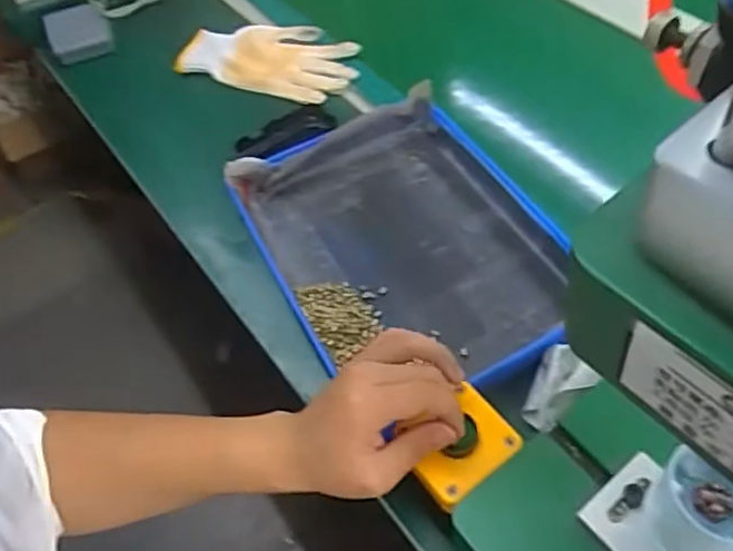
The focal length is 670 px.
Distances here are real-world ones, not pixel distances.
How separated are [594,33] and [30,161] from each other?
147.4 cm

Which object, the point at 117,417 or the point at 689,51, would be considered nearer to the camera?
the point at 689,51

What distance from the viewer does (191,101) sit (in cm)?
86.7

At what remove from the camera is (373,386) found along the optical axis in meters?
0.433

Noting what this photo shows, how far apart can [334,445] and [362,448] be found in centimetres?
1.8

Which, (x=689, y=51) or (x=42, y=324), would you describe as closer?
(x=689, y=51)

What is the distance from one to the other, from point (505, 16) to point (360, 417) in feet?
4.452

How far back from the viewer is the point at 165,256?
1.803 m

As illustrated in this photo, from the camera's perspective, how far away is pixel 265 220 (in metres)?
0.673

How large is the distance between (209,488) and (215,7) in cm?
69.0

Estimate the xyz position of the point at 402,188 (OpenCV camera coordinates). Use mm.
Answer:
(36, -88, 675)

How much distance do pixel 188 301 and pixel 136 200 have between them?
37.0 centimetres

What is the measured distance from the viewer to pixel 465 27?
1647 mm

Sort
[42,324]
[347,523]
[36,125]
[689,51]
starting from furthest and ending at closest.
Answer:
[36,125] → [42,324] → [347,523] → [689,51]

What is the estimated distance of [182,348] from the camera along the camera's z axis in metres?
1.515

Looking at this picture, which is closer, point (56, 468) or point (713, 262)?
point (713, 262)

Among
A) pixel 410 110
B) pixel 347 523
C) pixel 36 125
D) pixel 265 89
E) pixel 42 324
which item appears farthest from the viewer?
pixel 36 125

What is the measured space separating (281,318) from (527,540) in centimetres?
29.5

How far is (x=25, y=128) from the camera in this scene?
183.7 centimetres

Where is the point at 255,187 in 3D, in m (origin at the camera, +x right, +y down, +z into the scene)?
(-0.111, -0.088, 0.677)

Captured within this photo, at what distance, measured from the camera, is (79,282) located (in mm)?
1696

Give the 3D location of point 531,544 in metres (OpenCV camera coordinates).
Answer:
(0.101, 0.164, 0.411)

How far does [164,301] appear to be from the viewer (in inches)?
63.19
